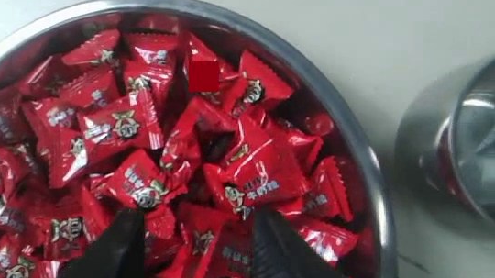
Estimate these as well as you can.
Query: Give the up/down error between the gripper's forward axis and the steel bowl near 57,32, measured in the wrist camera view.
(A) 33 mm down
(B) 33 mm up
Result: (B) 33 mm up
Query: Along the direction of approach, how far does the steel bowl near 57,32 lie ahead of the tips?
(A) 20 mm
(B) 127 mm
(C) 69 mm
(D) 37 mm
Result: (B) 127 mm
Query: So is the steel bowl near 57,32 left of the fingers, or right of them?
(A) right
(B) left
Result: (B) left
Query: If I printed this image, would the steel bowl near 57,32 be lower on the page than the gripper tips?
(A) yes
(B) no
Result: (B) no
